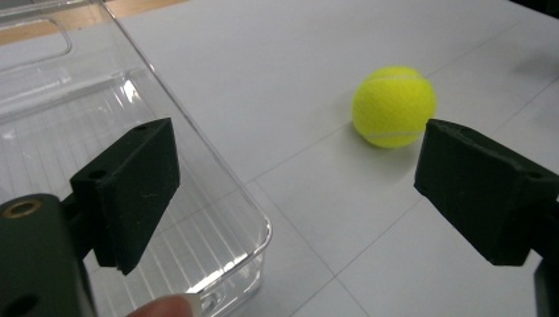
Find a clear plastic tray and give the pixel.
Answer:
(79, 124)

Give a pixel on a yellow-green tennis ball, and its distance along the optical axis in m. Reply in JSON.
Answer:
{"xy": [394, 105], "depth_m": 0.212}

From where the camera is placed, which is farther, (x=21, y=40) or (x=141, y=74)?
(x=21, y=40)

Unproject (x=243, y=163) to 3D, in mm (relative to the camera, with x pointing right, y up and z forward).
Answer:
(-30, -4, 235)

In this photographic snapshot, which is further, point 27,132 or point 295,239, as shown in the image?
point 27,132

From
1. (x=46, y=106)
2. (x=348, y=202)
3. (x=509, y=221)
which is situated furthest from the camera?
(x=46, y=106)

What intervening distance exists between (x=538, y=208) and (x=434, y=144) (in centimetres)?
3.0

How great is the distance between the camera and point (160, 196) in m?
0.087

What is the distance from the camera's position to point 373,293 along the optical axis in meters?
0.181

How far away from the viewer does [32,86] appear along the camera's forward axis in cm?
26.8

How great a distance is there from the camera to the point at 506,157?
68 mm

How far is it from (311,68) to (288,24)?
0.098 metres

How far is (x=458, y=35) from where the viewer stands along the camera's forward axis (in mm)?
401

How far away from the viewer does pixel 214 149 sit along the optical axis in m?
0.144

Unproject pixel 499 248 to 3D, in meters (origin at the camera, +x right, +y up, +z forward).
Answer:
(0.054, -0.022, 0.069)

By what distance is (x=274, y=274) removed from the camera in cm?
18.4

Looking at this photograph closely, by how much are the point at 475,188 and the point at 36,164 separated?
282mm

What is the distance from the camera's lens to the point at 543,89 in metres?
0.334

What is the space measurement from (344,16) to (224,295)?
389 mm
